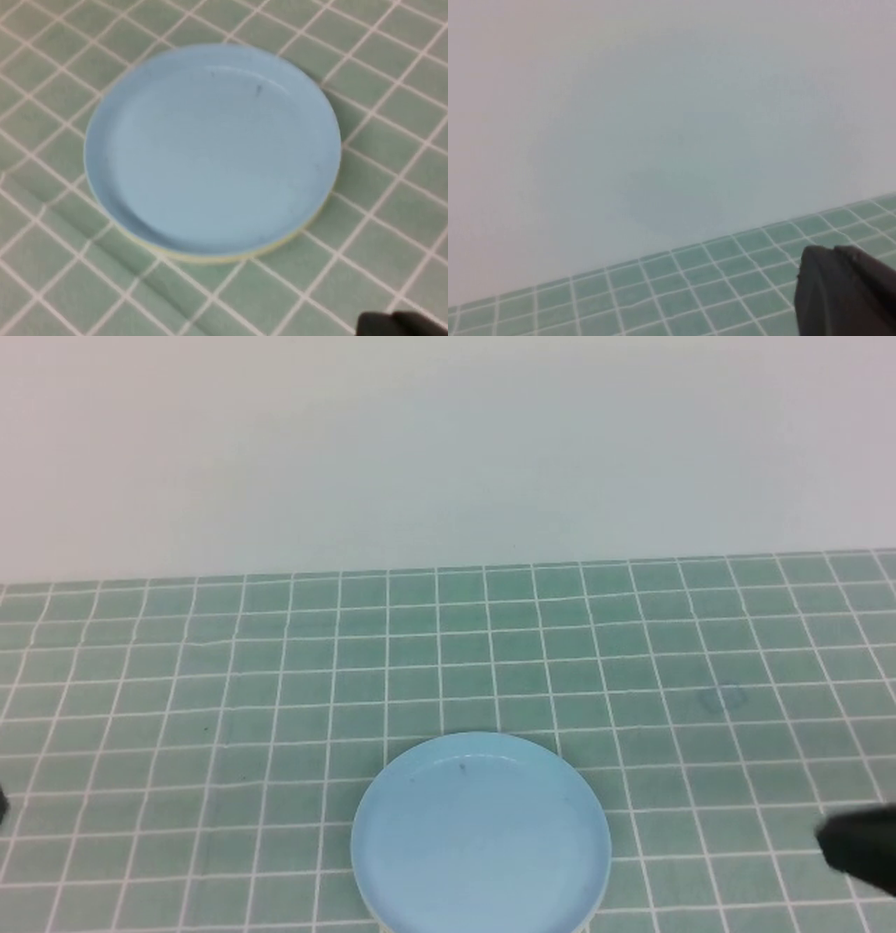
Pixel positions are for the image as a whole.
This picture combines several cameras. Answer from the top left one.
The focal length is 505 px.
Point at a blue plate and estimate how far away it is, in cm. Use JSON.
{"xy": [214, 147], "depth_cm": 39.8}
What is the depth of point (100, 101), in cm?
40.5
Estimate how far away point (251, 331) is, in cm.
33.6
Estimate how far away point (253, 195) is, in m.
0.375
